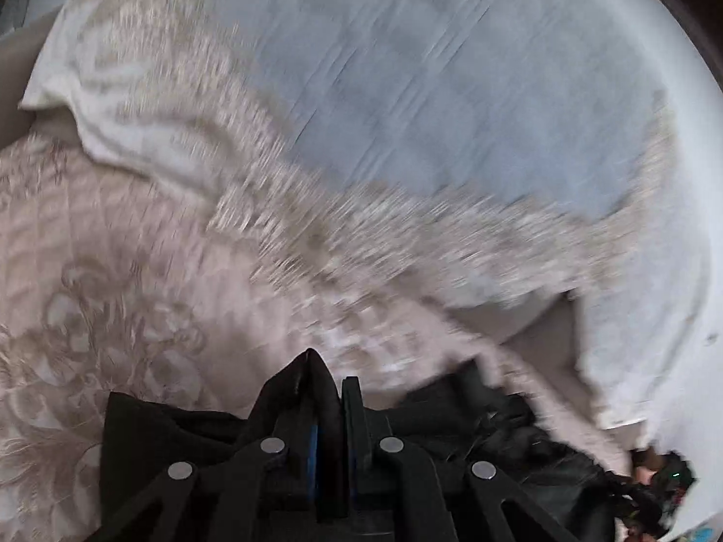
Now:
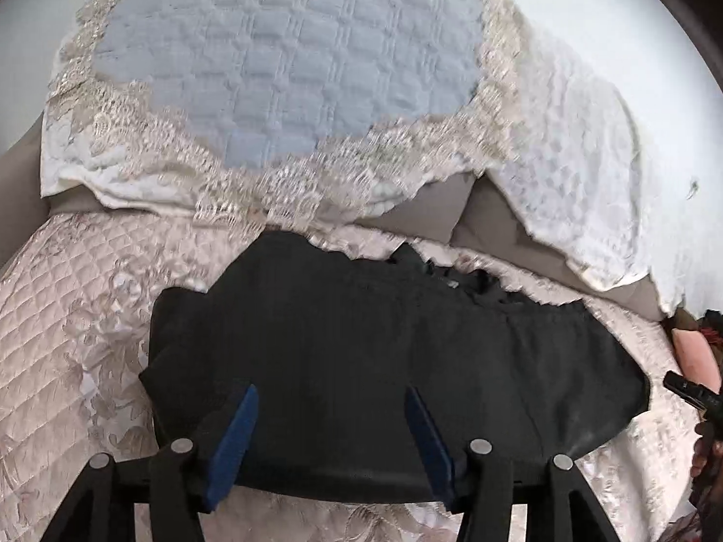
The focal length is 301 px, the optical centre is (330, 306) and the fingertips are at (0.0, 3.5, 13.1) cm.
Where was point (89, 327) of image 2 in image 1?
[2, 398]
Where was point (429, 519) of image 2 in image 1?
out of view
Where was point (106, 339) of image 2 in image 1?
[25, 436]
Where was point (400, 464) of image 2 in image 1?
out of view
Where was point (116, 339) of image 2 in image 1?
[40, 442]
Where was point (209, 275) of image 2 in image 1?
[208, 351]
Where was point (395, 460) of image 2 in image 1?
out of view
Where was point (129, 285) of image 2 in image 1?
[72, 331]
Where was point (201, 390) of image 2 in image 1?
out of view
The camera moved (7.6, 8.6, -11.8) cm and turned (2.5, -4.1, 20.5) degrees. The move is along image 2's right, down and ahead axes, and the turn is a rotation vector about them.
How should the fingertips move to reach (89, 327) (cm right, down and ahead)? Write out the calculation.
Same point in image 1: (2, 398)
Lens distortion: too large to triangulate
Depth ≈ 19.9 cm
Right of the camera ≈ -20.9 cm
Down from the camera ≈ 1.9 cm
From the fingertips = (right, down, depth) - fingertips = (-20.9, 1.9, 19.9) - (0.0, 3.5, 13.1) = (-20.9, -1.6, 6.8) cm
Would closing now pinch that exact spot? no
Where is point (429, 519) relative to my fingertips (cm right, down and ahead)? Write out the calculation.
Same point in image 1: out of view, so can't triangulate
Depth ≈ 16.5 cm
Right of the camera ≈ 7.0 cm
Down from the camera ≈ 15.1 cm
From the fingertips = (right, down, depth) - fingertips = (7.0, 15.1, 16.5) - (0.0, 3.5, 13.1) = (7.0, 11.6, 3.4) cm
Would closing now pinch that exact spot? no
